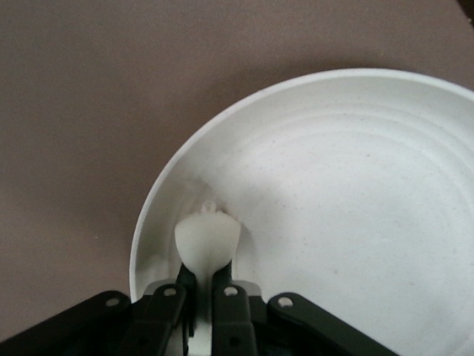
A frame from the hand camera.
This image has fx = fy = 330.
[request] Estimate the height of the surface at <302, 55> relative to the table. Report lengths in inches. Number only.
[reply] 0.0
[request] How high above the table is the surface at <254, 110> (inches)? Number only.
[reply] 0.7
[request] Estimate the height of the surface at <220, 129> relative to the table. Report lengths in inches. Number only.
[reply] 0.8
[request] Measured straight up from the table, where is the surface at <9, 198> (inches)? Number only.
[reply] 0.0
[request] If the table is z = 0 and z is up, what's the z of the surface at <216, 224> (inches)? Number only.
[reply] 0.8
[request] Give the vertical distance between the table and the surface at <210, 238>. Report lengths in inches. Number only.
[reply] 1.1
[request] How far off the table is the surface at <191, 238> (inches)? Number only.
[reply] 1.2
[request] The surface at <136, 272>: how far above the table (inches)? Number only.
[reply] 1.0
